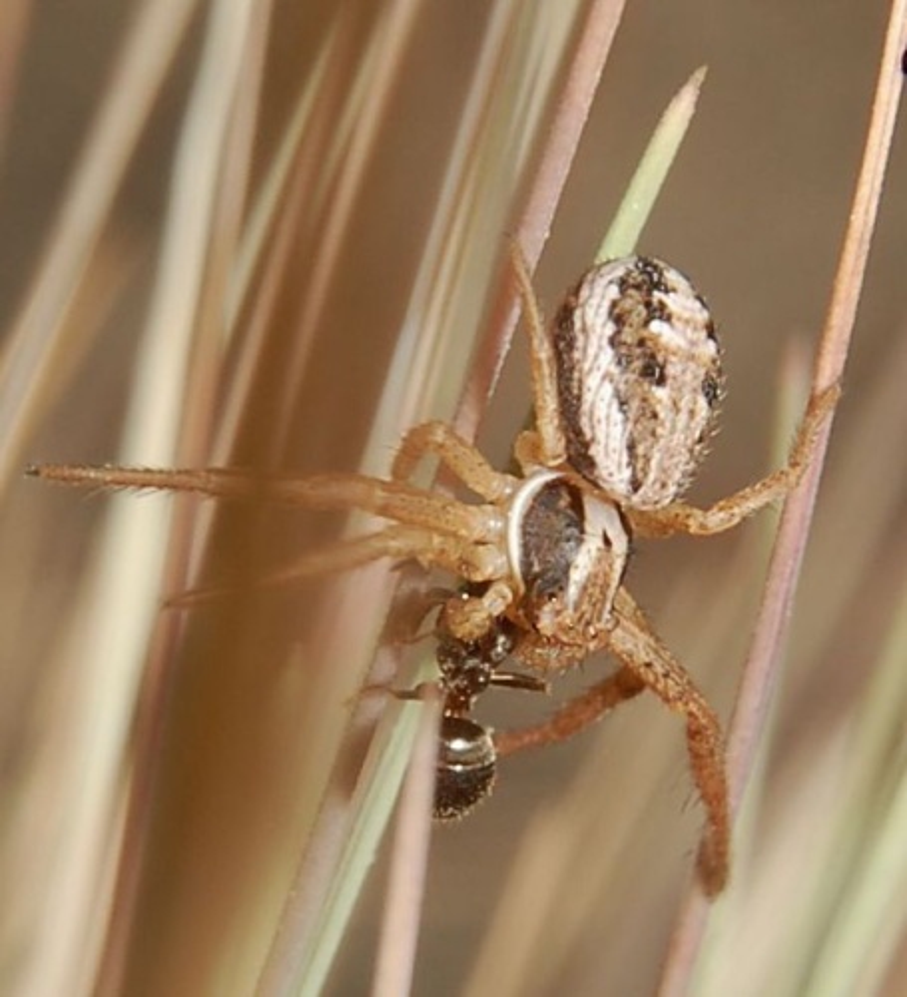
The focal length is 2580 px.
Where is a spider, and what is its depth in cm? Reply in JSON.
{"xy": [555, 513], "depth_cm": 4.1}
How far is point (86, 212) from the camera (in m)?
0.033
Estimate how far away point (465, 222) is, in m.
0.030
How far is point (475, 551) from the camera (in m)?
0.039
